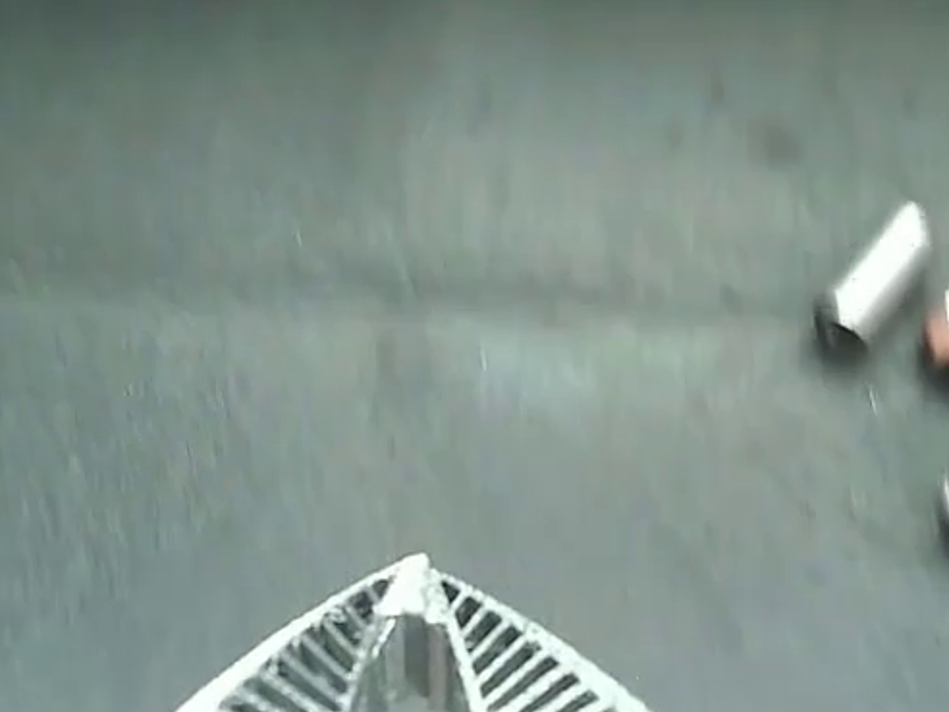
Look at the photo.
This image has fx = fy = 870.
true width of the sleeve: 1.8 centimetres
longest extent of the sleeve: 4.5 centimetres
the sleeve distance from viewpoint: 24.0 centimetres
